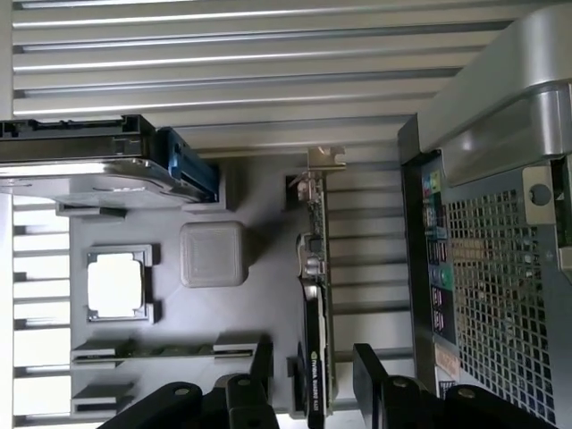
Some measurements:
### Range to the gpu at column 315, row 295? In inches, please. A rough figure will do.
9 in

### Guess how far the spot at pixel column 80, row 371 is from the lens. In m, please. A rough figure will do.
0.29 m

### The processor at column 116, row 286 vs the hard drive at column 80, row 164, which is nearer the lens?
The hard drive

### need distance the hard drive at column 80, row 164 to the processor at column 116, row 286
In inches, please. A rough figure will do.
6 in

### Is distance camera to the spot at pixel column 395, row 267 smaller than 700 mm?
Yep

